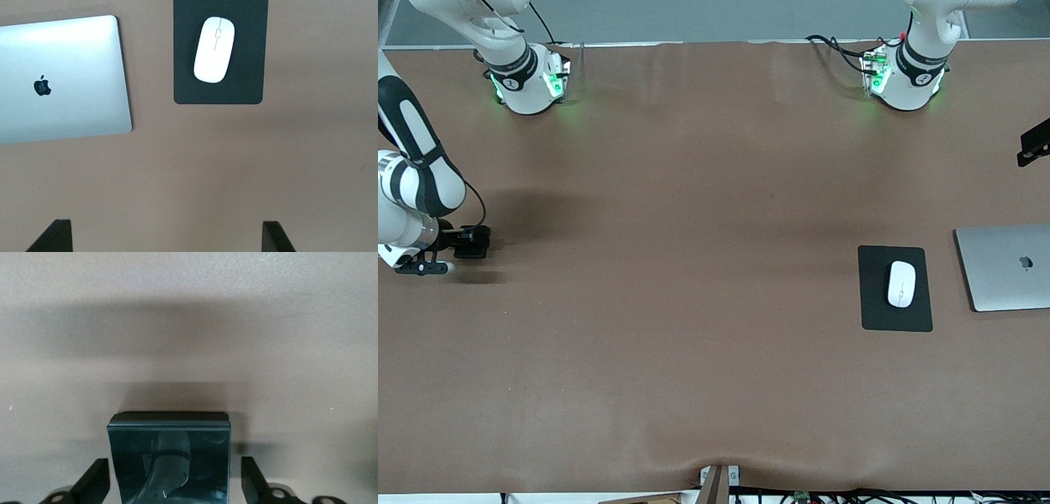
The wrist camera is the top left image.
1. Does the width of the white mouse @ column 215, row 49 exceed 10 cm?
No
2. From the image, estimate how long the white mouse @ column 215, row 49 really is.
11.1 cm
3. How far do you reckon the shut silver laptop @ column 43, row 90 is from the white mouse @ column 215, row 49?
31.7 cm
